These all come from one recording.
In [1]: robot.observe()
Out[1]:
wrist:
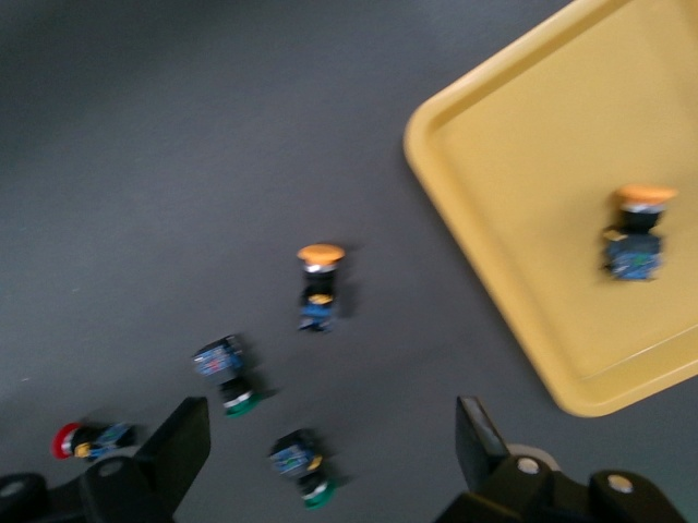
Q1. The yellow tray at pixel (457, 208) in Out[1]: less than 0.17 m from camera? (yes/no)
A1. no

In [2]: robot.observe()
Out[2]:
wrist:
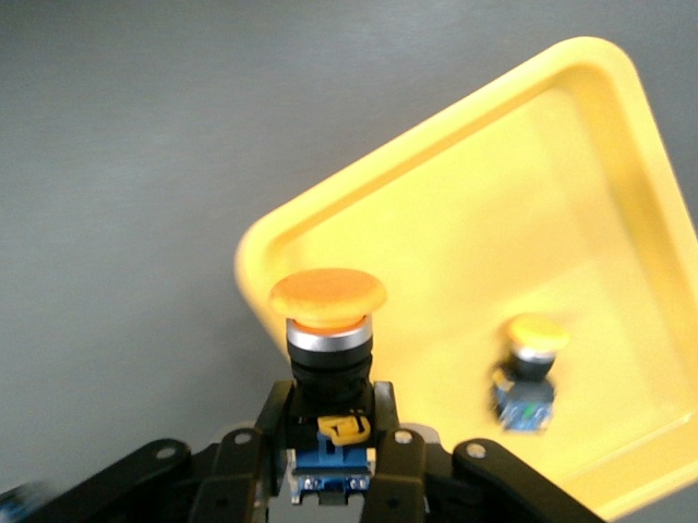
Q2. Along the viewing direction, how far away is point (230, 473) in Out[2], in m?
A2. 0.099 m

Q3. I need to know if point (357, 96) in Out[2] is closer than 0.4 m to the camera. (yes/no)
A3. yes

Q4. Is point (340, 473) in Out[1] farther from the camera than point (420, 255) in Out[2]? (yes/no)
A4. yes

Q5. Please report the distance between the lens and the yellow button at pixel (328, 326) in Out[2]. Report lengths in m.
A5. 0.141 m

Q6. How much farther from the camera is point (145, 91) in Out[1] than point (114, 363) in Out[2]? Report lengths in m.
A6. 0.083 m

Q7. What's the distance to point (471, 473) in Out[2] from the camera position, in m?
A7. 0.102 m

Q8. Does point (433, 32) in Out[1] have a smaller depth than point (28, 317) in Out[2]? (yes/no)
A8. no

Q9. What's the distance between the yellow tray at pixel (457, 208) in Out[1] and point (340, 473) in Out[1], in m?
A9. 0.328 m

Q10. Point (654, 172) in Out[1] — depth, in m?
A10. 0.363 m

